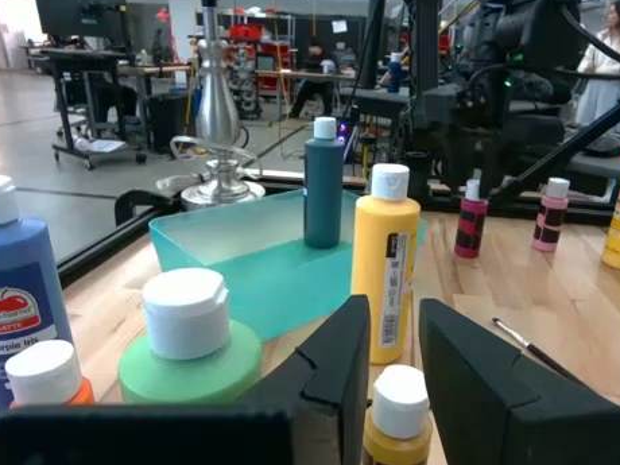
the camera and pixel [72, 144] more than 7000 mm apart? No.
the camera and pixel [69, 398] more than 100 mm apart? Yes.
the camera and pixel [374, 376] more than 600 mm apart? No.
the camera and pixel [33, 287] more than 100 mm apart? Yes.
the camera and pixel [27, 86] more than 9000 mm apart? No.
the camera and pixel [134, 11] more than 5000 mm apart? No.
